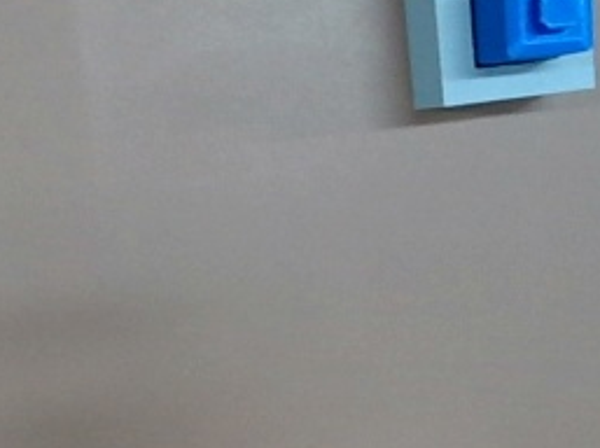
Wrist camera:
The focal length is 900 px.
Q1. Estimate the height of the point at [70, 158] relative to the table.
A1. 0.0 cm

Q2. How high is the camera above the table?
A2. 62.6 cm

